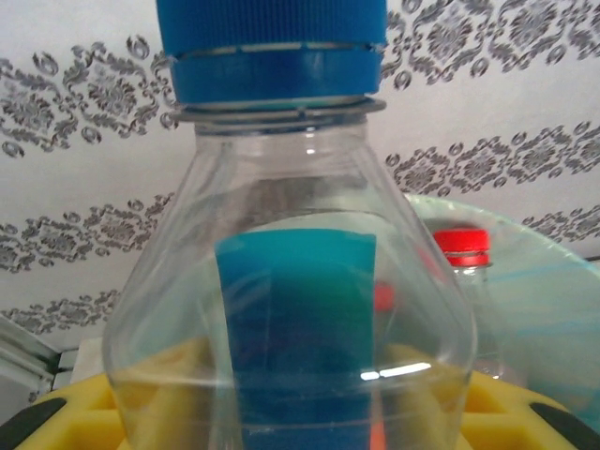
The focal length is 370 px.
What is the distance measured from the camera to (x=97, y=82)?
247 millimetres

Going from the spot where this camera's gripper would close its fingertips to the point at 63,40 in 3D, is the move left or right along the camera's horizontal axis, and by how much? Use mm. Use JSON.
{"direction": "left", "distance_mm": 143}

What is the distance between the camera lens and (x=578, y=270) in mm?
178

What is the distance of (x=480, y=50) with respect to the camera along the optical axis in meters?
0.27

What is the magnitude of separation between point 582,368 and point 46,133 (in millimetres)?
368

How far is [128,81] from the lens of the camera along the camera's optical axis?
249 mm

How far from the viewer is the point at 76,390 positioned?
0.07 meters

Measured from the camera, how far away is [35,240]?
0.35 metres

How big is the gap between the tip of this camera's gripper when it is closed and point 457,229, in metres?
0.15

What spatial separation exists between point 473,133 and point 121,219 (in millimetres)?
333

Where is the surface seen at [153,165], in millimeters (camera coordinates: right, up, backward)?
(-117, 52, -305)

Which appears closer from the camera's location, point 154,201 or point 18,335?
point 154,201

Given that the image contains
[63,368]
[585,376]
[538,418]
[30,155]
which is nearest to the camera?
[538,418]

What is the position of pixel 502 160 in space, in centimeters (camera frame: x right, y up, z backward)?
(20.4, 6.6, -35.8)

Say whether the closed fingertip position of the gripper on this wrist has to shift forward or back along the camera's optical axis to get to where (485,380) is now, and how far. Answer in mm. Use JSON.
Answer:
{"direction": "back", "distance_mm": 22}

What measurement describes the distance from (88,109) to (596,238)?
60.9cm

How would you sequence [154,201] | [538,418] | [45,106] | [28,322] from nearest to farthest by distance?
[538,418], [45,106], [154,201], [28,322]

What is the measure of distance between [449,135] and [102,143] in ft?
0.95

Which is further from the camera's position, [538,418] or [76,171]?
[76,171]

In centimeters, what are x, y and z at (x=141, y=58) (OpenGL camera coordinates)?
(-10.0, 11.1, -23.9)

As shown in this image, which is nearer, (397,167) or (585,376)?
(585,376)

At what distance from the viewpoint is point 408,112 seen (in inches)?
11.85

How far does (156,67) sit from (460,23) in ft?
0.69

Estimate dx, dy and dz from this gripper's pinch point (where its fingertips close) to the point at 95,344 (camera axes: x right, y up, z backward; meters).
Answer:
(-0.274, -0.126, -0.410)

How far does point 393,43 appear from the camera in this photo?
0.837 feet

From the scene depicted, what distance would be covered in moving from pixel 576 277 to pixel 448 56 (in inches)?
6.94

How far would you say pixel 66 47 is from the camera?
22.8 cm
